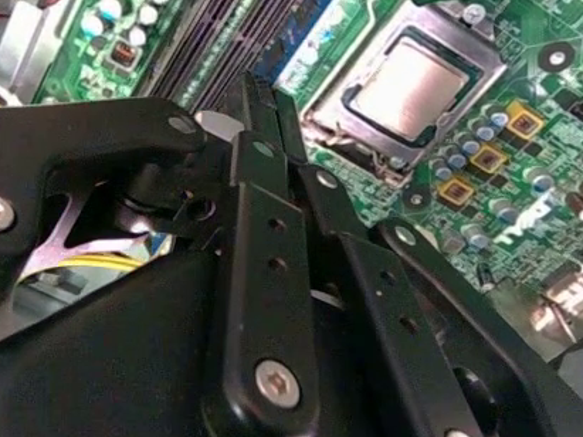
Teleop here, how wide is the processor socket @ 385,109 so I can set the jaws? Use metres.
0.066 metres.
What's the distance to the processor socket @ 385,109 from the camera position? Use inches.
8.3 inches.
